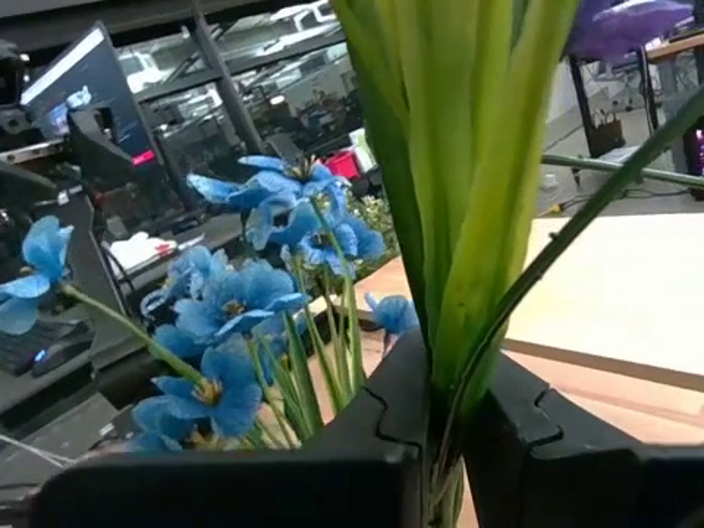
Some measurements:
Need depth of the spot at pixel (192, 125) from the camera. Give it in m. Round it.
approximately 3.51 m
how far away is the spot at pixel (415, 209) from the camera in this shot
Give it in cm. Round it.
approximately 8 cm
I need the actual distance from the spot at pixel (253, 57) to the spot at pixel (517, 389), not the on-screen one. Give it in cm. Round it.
approximately 409 cm
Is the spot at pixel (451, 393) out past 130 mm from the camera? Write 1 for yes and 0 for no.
0
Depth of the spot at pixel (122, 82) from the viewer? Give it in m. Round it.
approximately 1.08 m
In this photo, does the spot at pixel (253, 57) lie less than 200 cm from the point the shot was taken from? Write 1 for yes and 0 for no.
0
